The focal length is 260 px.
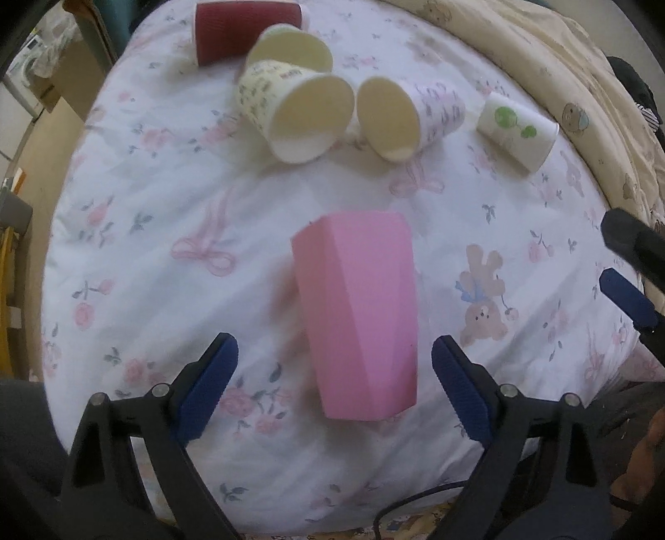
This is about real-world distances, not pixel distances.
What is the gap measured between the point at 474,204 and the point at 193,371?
225 mm

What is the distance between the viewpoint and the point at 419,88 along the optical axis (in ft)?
0.459

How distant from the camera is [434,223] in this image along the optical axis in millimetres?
182

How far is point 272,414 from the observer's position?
13.4 centimetres

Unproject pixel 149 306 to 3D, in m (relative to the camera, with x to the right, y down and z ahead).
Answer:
(-0.122, 0.026, 0.135)

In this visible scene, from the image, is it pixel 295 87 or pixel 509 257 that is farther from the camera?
pixel 509 257

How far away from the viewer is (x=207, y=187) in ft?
0.539

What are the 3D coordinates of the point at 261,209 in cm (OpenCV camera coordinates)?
(-5.0, -3.9, 16.8)

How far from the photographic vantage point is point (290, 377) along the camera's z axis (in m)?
0.144

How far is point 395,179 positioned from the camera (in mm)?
188

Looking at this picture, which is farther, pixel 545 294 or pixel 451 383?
pixel 545 294

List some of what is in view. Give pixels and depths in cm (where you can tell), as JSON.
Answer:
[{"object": "dark red cup", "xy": [245, 30]}, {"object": "floral bed sheet", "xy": [145, 216], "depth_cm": 15.2}, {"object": "pink faceted cup", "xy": [357, 315], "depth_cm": 10.7}]

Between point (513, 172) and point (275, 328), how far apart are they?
274 millimetres

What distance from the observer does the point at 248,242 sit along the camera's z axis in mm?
160

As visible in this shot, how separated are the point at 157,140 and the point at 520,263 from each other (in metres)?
0.342

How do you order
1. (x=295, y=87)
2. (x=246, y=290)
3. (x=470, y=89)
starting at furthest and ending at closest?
(x=470, y=89), (x=246, y=290), (x=295, y=87)

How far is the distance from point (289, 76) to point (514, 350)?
0.821ft

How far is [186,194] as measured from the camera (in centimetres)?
16.1
